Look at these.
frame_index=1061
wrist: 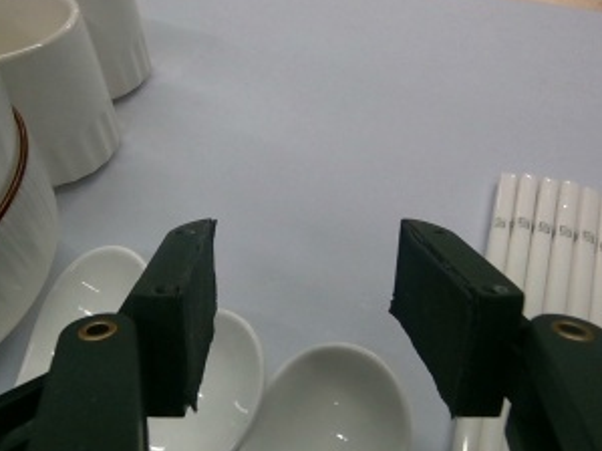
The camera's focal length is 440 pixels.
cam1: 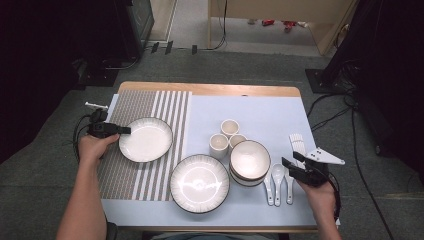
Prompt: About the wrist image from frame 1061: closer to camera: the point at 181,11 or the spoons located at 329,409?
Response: spoons located at 329,409

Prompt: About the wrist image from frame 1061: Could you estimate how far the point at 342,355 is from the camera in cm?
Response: 13.3

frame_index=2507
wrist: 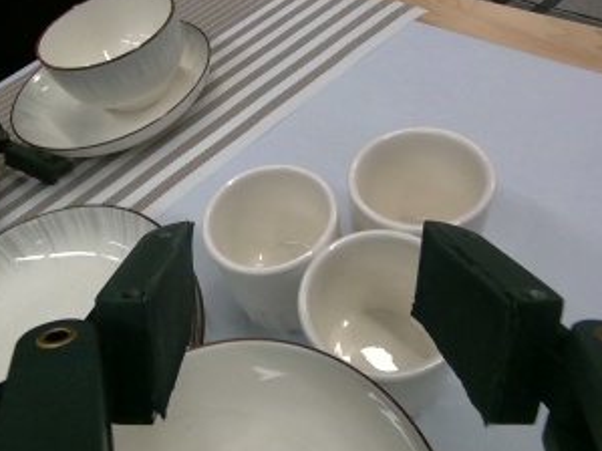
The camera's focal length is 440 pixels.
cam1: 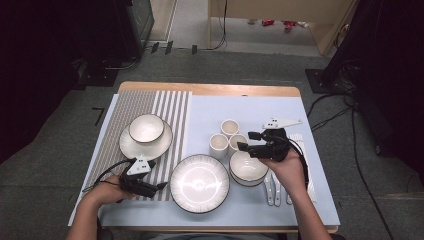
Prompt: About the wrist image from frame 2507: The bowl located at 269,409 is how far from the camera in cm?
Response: 15.5

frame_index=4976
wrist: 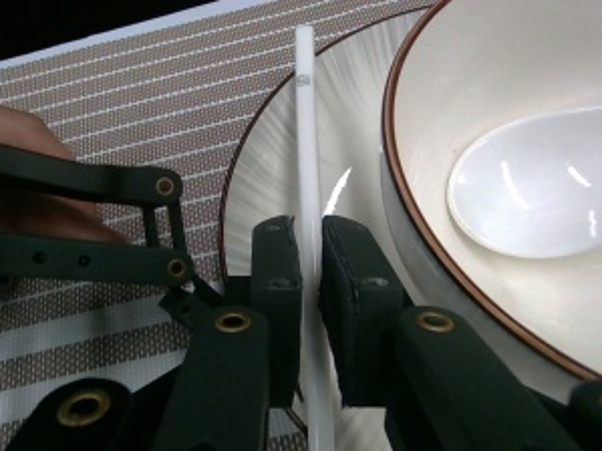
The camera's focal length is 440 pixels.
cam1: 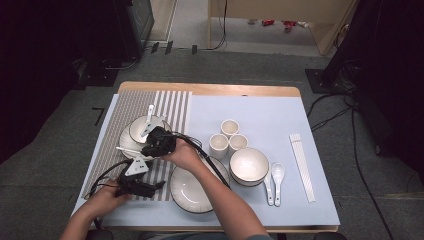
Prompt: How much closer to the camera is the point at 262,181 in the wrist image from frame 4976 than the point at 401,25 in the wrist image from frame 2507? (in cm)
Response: 24.2

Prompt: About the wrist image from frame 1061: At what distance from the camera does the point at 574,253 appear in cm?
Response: 17.9

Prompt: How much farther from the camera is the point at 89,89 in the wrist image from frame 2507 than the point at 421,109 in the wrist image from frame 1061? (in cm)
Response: 7.0

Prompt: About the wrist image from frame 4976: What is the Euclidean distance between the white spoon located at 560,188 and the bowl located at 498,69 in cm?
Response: 3.8

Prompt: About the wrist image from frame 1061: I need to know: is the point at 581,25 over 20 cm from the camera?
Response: yes

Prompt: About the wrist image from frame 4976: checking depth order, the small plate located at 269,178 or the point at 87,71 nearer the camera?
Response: small plate located at 269,178

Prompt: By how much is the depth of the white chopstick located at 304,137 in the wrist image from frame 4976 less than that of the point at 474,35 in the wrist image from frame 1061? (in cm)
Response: 17.4

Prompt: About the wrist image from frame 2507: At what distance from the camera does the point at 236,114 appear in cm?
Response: 35.6

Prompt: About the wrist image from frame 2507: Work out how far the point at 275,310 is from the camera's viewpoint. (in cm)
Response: 20.9

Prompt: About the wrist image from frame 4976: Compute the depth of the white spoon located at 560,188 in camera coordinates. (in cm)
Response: 12.8

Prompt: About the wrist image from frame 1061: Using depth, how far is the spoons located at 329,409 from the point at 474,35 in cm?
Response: 26.1

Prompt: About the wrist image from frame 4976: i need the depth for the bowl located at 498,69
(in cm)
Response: 13.0

